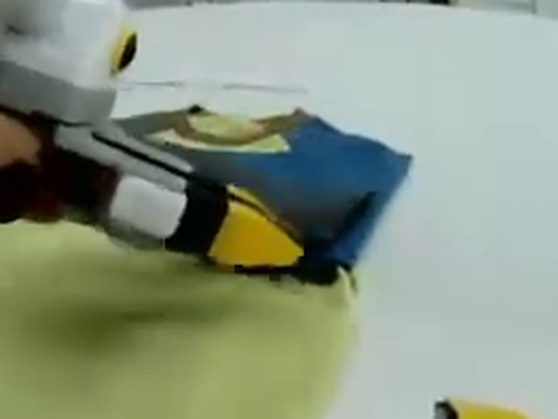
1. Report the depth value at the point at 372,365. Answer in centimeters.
20.3 cm.
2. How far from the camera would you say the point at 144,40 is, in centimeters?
83.7 cm.
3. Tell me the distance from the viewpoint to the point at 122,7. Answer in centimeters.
19.6 cm.
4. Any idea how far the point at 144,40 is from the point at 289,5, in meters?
0.372 m.
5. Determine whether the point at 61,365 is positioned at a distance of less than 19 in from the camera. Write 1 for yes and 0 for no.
1
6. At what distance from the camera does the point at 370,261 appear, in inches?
10.4 in.
